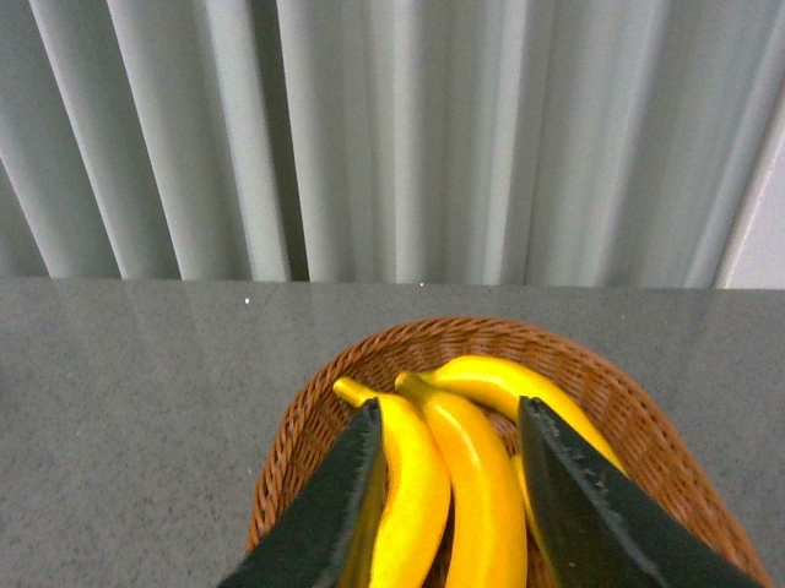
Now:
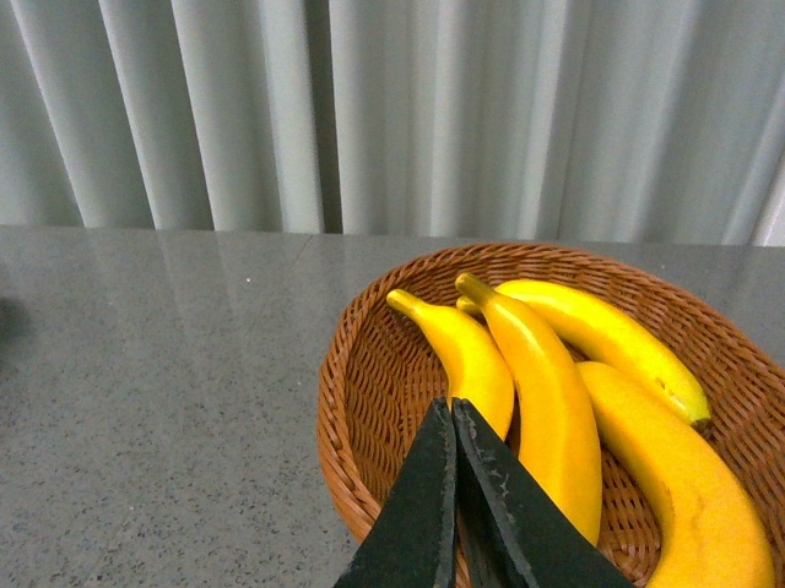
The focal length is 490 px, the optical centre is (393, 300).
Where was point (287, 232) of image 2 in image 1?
[253, 280]
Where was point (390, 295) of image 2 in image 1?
[336, 385]
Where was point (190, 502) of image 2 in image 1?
out of view
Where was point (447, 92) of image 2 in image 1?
[406, 146]
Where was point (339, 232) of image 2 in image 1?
[305, 279]
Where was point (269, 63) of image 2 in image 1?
[226, 118]
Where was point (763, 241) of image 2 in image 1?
[726, 280]
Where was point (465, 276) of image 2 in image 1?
[404, 375]
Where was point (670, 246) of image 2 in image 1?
[633, 291]
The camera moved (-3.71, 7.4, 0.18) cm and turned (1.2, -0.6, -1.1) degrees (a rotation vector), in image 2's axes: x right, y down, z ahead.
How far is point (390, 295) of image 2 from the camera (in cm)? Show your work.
Same point in image 1: (336, 385)
Lens distortion: small
With the camera's turn undone = (336, 385) rotated by (-1.2, 0.6, 1.1) degrees = (339, 394)
Parallax in y = 394 - 295 = 99 px
Pixels from centre = 394 - 300 = 94 px
Depth = (focal length × move down - pixels from centre × move ahead) / parallax = (490 × 7.4 - 94 × 0.18) / 99 = (3626 - 16.92) / 99 = 3609.08 / 99 = 36.5 cm
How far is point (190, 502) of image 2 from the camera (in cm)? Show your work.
Same point in image 1: out of view, so can't triangulate
Estimated depth ≈ 27.6 cm
